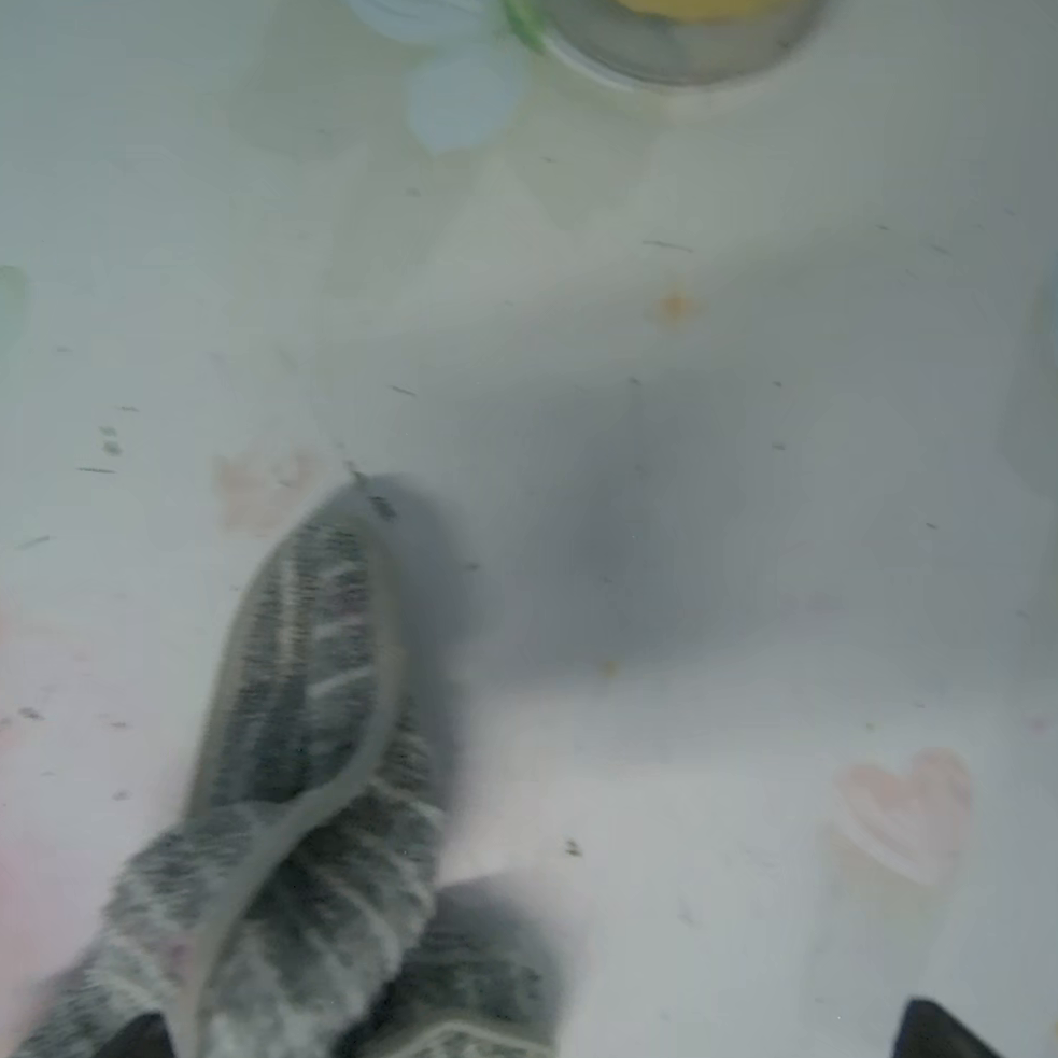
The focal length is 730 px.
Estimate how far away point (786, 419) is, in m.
0.211
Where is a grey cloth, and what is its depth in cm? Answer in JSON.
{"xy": [365, 1055], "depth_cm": 15.7}
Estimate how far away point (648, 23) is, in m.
0.232
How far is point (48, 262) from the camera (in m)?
0.223
